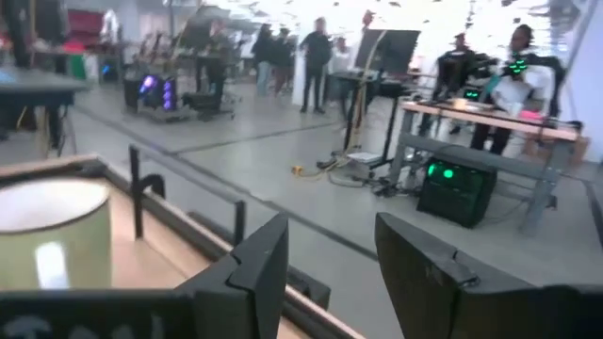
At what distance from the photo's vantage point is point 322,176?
3121mm

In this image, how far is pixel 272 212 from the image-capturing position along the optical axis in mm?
2358

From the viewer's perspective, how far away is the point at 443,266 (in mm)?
66

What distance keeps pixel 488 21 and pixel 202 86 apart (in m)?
3.931

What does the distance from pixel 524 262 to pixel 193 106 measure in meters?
4.343

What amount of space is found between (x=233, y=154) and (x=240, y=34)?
257.5 centimetres

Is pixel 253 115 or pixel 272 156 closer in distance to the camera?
pixel 272 156

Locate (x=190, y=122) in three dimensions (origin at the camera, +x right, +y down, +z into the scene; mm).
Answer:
(-1657, -711, 4522)

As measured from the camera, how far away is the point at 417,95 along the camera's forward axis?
9.521 feet

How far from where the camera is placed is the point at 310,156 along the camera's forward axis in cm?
363.4

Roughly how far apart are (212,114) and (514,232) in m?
4.202

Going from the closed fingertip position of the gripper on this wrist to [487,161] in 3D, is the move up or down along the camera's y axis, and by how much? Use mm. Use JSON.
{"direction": "up", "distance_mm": 92}

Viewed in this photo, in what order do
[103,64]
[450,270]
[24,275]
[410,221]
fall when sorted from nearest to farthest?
[450,270], [24,275], [410,221], [103,64]

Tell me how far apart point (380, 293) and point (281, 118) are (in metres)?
3.899

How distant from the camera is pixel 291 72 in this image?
207.74 inches

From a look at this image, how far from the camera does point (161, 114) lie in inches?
169.34

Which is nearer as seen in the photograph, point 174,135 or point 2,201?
point 2,201

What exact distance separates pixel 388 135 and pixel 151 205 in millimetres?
3165

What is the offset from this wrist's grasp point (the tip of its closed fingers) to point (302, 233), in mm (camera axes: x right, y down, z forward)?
(-8, 416, 2027)

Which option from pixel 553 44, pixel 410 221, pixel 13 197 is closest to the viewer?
pixel 13 197

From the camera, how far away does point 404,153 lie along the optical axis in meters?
2.902

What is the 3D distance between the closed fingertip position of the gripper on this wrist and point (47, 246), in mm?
236

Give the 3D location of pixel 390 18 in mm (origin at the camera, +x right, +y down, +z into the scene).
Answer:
(1178, -2044, 4070)

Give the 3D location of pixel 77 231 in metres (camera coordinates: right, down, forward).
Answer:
(-0.181, 0.049, 0.243)

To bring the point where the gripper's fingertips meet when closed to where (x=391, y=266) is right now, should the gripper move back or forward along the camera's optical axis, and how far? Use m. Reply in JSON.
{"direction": "back", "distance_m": 0.020}

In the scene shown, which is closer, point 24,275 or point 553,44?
point 24,275

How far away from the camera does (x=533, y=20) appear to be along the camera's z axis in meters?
3.135
